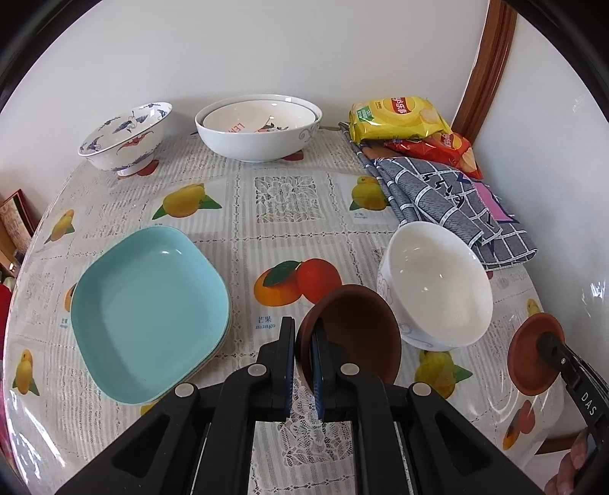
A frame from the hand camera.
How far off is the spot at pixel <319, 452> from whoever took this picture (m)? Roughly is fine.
0.14 m from the camera.
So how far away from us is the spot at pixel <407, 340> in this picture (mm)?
168 mm, roughly.
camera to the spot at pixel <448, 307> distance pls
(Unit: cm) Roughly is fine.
20 cm from the camera.
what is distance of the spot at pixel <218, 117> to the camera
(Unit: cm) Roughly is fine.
Around 32 cm.
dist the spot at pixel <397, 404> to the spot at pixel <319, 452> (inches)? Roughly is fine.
They're about 5 in apart.
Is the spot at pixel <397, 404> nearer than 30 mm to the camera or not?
no
